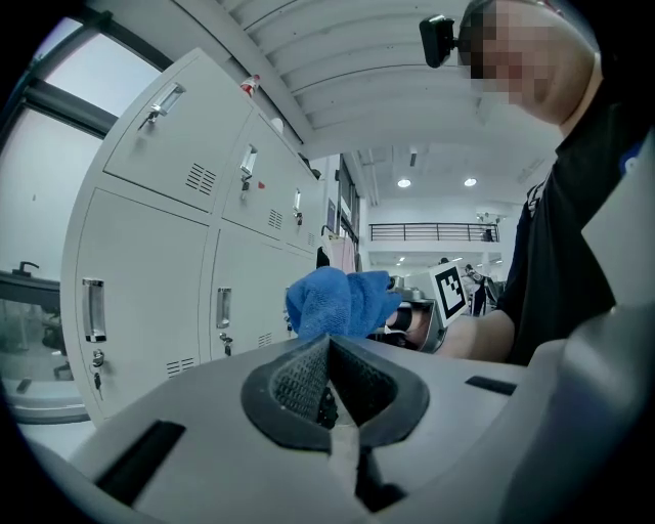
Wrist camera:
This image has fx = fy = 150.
[request] Relative to the camera, is the spot at x=259, y=344 farther off than the spot at x=225, y=238? Return a boolean.
[reply] True
[request] Does the spot at x=209, y=226 appear closer to the camera than the spot at x=332, y=238 in this picture? Return a boolean.
[reply] True
[request] Please give distance of the spot at x=337, y=199 from the spot at x=281, y=336. Use m.
[reply] Around 2.352m.
[request] What's the distance from my viewpoint to the spot at x=337, y=199, in m?
[reply] Around 2.481m.
